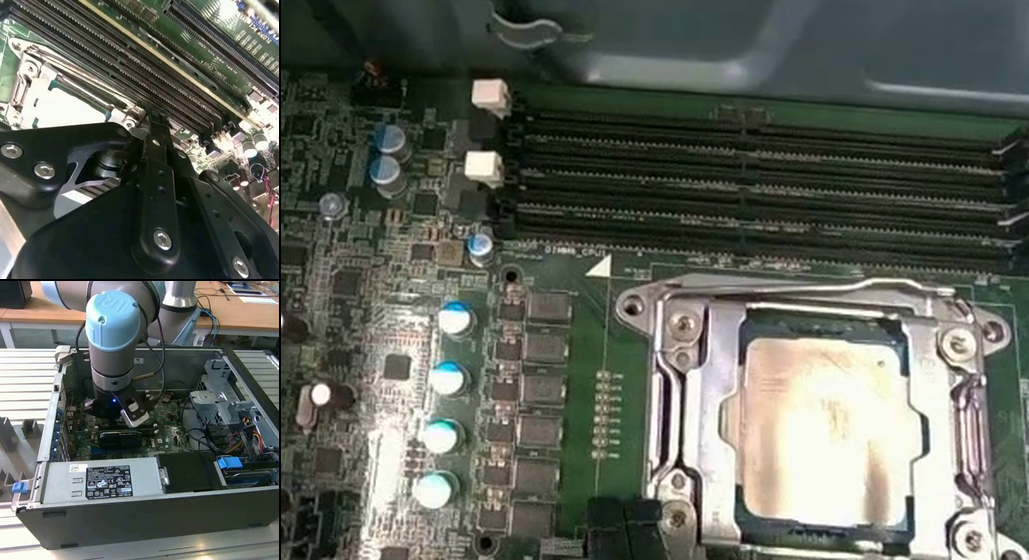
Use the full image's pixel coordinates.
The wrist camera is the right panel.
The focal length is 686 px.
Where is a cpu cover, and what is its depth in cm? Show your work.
Position in the image: (815, 308)
Edge pixels: (647, 437), (988, 437)
Apparent size = 988 − 647 = 341 px
Actual size ≈ 8.3 cm
Distance from the camera = focal length × actual size ÷ apparent size = 686 × 8.3 ÷ 341 = 16.7 cm
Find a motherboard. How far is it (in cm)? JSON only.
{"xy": [343, 346], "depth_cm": 17.4}
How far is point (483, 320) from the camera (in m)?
0.176
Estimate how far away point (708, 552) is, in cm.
16.0
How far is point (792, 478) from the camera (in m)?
0.160
